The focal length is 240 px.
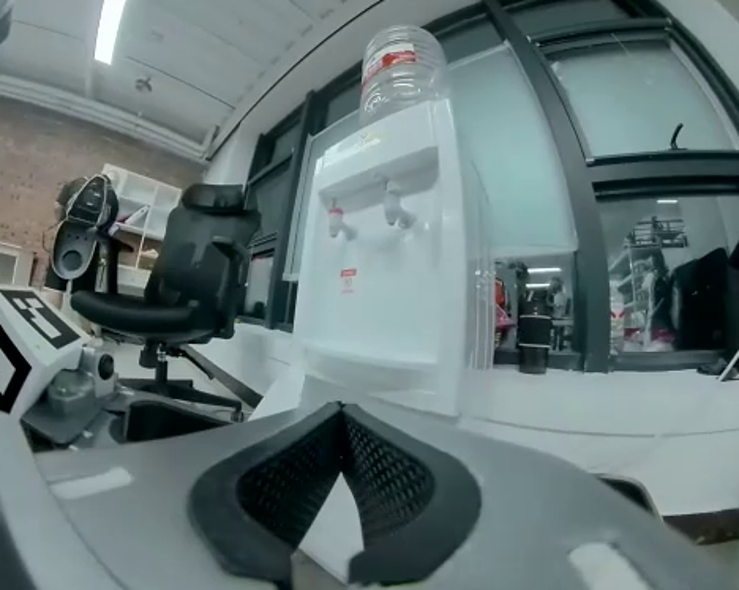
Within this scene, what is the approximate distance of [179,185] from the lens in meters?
2.377

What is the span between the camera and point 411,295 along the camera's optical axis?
32.2 centimetres

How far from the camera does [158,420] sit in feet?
0.413

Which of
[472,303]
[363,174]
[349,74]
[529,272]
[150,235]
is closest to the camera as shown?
[472,303]

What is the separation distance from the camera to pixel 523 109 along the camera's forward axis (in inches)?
32.11

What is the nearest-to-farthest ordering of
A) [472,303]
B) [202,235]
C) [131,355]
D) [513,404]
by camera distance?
[472,303] → [513,404] → [202,235] → [131,355]

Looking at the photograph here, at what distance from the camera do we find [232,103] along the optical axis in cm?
201.6

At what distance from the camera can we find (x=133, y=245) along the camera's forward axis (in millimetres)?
1933

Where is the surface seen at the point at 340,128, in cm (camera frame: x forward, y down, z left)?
(154.4, -123.9, 19.4)

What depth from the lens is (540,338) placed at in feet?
1.984

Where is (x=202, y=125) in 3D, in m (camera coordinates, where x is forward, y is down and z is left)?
(2.235, -2.214, 2.102)

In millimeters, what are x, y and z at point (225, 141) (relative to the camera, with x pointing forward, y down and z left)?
(2355, -1956, 1781)

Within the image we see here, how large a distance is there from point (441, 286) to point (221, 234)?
1146mm

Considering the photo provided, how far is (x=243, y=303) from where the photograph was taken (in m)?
2.080

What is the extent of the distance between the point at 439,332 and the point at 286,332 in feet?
4.411

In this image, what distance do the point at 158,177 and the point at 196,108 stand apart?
99.9 cm

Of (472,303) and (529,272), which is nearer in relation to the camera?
(472,303)

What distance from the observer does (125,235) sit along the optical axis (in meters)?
1.858

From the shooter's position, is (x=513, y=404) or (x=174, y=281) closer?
(x=513, y=404)

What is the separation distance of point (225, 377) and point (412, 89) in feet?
5.353

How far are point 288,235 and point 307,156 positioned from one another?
2.306ft

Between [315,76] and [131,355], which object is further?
[315,76]

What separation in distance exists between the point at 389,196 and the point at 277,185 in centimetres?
203.9
